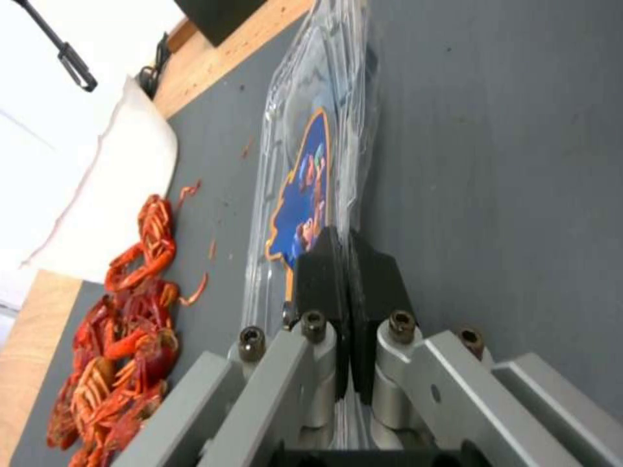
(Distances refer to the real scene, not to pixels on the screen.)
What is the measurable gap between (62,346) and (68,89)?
0.665 metres

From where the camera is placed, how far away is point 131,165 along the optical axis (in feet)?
1.149

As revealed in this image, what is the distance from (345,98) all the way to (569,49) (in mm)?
113

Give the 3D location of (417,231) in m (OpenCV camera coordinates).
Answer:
(0.057, -0.002, 0.170)

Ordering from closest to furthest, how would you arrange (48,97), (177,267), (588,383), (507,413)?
(507,413) → (588,383) → (177,267) → (48,97)

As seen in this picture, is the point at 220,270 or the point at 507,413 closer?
the point at 507,413

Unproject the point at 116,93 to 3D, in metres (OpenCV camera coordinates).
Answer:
(-0.216, -0.118, 0.345)

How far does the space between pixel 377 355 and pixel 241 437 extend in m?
0.048

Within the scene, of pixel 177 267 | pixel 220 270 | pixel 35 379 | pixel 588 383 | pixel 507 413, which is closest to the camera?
pixel 507 413

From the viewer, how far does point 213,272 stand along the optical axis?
27.3cm

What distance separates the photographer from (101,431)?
26.8 centimetres

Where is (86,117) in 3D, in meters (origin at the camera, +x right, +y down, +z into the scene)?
(-0.327, -0.129, 0.452)

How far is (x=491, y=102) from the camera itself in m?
0.169

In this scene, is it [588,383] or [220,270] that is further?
[220,270]

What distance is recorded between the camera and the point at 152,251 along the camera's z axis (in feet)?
1.048

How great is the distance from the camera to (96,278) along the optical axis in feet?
1.257

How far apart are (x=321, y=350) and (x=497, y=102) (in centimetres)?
14.7

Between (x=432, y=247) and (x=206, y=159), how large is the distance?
28.1 cm

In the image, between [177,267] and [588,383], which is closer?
[588,383]

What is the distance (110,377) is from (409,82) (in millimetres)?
315

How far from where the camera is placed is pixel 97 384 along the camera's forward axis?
281 millimetres

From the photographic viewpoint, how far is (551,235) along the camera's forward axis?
131mm

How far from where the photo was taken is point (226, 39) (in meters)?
0.479
